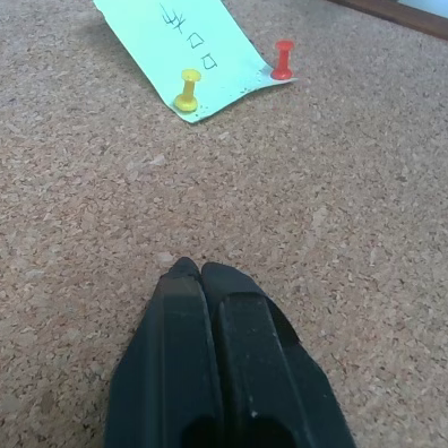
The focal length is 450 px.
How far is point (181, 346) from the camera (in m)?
0.07
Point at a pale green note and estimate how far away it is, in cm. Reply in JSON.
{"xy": [162, 10], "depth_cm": 16.3}
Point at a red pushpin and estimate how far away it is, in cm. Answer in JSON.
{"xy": [281, 72], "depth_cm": 16.5}
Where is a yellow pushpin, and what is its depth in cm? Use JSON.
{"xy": [184, 102], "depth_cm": 14.7}
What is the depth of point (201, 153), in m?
0.14
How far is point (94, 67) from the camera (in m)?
0.16
